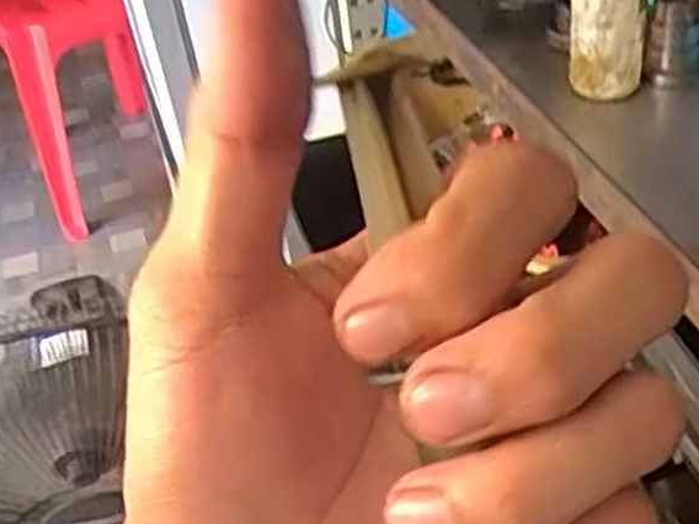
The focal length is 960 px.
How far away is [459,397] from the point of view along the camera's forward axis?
0.162 metres

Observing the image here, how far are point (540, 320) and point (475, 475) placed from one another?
0.101 feet

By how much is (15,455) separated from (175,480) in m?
0.956

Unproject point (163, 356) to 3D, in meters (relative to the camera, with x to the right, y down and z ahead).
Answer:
(-0.033, 0.017, 0.184)

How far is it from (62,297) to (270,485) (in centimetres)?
102.7

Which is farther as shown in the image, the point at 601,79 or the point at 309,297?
the point at 601,79

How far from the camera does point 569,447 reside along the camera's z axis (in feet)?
0.529

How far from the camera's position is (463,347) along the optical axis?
161 mm

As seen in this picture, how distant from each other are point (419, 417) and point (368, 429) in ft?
0.119

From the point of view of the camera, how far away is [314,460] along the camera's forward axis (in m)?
0.195

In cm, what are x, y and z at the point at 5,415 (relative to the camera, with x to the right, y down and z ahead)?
(-35.4, 16.1, 107.9)

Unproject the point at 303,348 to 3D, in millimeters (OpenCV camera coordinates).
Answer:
(-8, 17, 190)

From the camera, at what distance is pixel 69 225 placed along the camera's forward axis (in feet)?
6.903

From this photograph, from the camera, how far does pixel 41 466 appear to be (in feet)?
3.512

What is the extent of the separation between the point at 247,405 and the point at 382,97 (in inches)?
2.50

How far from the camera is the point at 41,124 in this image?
2.067 metres

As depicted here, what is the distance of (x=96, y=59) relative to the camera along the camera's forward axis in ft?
7.827

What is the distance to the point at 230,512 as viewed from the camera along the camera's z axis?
0.188 meters

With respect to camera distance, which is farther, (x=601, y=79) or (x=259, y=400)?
(x=601, y=79)

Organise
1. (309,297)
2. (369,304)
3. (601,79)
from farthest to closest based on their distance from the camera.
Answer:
1. (601,79)
2. (309,297)
3. (369,304)

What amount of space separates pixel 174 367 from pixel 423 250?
5.3 centimetres

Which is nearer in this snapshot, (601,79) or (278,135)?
(278,135)

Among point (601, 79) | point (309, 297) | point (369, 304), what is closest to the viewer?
point (369, 304)
